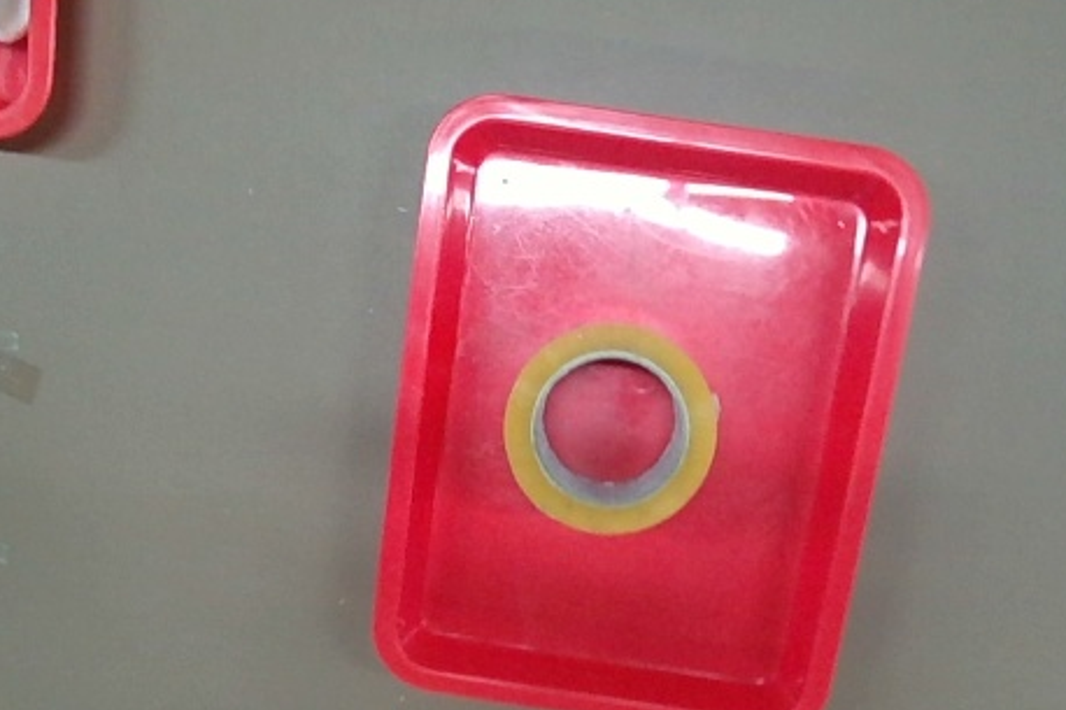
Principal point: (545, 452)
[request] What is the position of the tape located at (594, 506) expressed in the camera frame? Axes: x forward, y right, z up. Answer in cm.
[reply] (50.5, 2.7, -3.0)
